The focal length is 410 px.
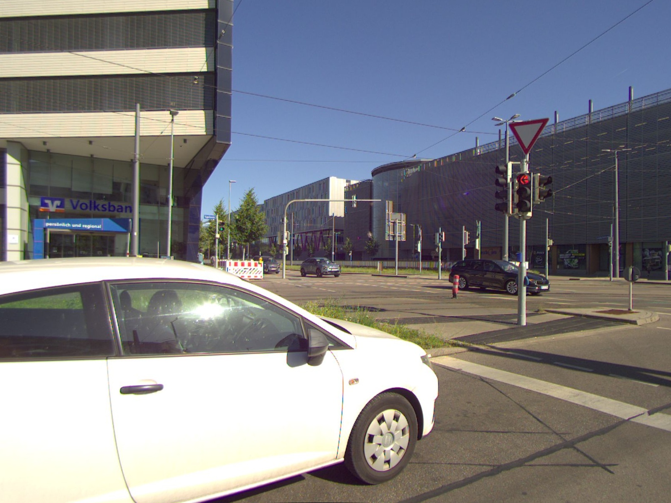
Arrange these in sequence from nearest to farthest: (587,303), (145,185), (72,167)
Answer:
(587,303) < (72,167) < (145,185)

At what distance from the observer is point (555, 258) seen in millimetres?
67941

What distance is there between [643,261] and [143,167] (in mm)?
60643

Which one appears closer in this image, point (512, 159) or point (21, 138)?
point (512, 159)

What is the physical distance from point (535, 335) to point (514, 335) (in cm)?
38

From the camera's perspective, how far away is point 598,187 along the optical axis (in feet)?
202

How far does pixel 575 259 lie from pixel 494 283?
55276mm

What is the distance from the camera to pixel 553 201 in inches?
2664

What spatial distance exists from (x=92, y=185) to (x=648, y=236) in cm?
6512

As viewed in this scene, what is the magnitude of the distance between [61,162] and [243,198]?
13618mm

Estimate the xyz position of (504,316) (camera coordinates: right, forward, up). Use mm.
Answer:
(3925, 9724, -1450)

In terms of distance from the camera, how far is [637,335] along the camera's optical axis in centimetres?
792

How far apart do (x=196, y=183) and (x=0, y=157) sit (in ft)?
42.8

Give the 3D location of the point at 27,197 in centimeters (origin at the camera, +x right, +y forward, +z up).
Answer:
(-2162, 2825, 366)

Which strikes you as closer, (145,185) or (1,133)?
(1,133)

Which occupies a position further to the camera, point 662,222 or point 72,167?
point 662,222

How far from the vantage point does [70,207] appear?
104 feet

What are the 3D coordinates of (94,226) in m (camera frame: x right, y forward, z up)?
(-16.73, 28.12, 1.66)

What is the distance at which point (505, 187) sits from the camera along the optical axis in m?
9.22

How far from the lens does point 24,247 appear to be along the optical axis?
2799 cm

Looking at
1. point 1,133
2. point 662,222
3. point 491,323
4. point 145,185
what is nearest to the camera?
point 491,323

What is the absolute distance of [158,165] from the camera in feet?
108

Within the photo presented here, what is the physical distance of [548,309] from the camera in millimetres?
11173
